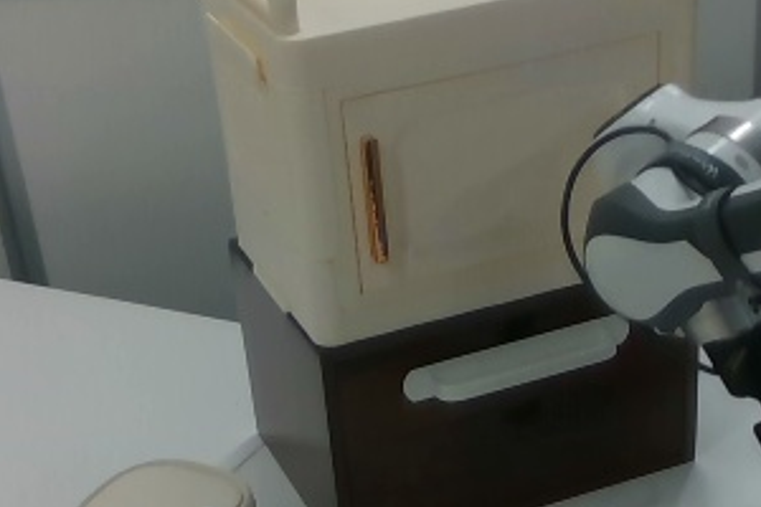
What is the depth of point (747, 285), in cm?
94.1
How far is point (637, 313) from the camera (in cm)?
102.3
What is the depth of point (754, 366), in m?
1.142
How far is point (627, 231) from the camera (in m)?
0.992
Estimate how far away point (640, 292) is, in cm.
100.5
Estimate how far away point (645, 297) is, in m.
1.006
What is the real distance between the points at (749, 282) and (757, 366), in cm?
21.4
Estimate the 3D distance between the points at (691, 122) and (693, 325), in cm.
15.9
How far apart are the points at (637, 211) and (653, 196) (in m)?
0.016
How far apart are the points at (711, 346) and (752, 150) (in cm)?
19.8
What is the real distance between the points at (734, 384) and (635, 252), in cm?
21.3
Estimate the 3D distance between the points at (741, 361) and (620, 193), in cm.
19.7
